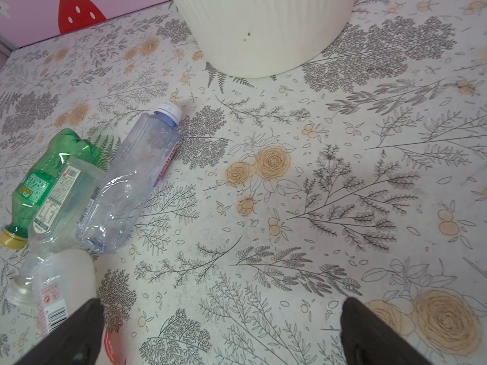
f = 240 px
Question: Is the green bottle located at [67, 145] neither left of the centre nor in the exact middle of the photo?
Answer: no

Question: Quick one: tapping the white cap located at [166, 108] to move it farther from the green bottle located at [67, 145]. right or left side, as seen in the image?
Answer: left

